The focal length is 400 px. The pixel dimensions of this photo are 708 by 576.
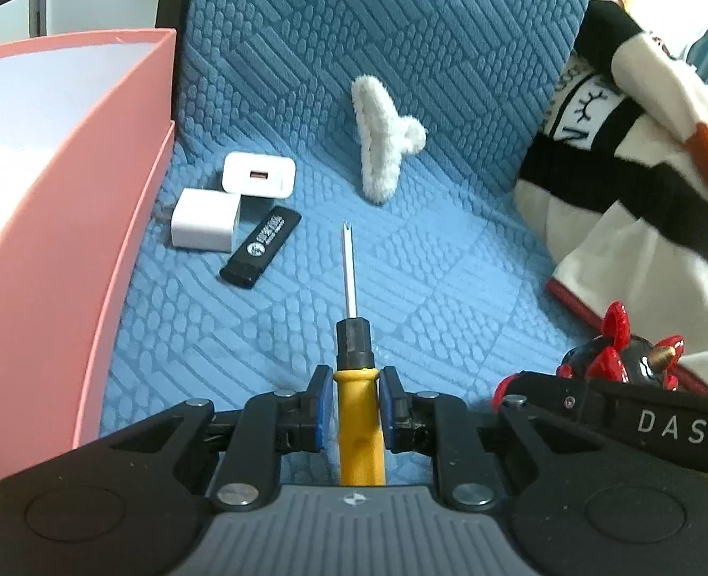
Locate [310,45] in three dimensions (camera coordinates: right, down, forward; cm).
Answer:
(-3.8, -21.1, 30.3)

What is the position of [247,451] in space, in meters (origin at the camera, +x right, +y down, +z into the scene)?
(-0.021, 0.033, 0.074)

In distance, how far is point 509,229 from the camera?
15.16 inches

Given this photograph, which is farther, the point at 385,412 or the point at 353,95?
the point at 353,95

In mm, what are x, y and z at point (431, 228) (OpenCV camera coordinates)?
(71, -54, 358)

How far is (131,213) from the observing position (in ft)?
0.726

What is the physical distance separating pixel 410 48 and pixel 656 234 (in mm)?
269

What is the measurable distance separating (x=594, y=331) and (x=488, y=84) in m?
0.259

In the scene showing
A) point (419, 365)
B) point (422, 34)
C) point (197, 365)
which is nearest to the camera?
point (197, 365)

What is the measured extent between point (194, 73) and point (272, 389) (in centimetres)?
26.4

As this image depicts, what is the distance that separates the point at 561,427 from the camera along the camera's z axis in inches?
3.15

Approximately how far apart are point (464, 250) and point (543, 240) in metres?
0.110

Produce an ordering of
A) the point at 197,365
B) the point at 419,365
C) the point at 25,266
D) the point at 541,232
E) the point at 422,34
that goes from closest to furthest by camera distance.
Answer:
the point at 25,266, the point at 197,365, the point at 419,365, the point at 422,34, the point at 541,232

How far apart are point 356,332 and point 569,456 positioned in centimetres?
9.7

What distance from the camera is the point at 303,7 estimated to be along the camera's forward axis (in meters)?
0.277

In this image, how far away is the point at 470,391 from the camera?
0.245m

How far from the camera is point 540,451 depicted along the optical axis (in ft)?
0.227

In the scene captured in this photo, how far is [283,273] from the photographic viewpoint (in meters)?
0.275

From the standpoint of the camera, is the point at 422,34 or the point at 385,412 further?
the point at 422,34

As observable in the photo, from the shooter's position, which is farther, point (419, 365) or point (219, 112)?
point (219, 112)

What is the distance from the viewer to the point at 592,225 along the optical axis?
32.9 centimetres

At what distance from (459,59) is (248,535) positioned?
1.297ft

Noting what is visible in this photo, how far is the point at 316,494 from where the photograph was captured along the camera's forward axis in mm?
61
